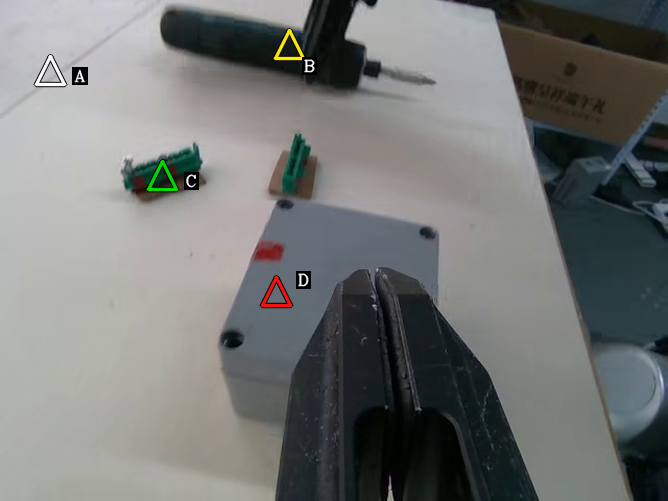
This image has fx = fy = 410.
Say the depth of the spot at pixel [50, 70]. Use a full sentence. From the look of it, the spot at pixel [50, 70] is 340mm from the camera.
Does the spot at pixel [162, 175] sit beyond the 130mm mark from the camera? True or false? true
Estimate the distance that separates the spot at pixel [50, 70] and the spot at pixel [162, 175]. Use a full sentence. The direct distance between the spot at pixel [50, 70] and the spot at pixel [162, 175] works out to 191mm.
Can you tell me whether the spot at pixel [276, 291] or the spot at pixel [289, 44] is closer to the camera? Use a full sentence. In the comparison between the spot at pixel [276, 291] and the spot at pixel [289, 44], the closer to the camera is the spot at pixel [276, 291].
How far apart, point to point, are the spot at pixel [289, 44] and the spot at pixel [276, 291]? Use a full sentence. The segment joining the spot at pixel [289, 44] and the spot at pixel [276, 291] has a length of 264mm.
